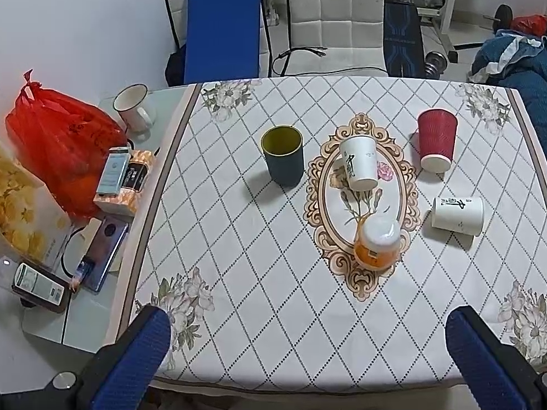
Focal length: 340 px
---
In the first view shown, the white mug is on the right.
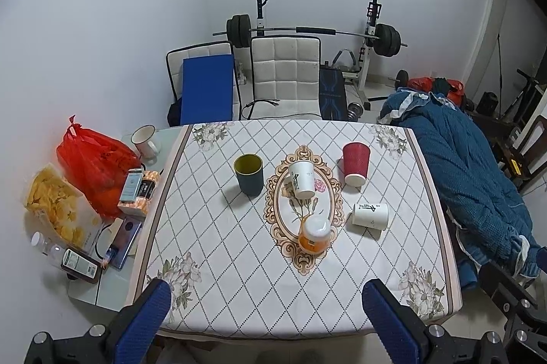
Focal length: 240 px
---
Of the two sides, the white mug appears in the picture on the right.
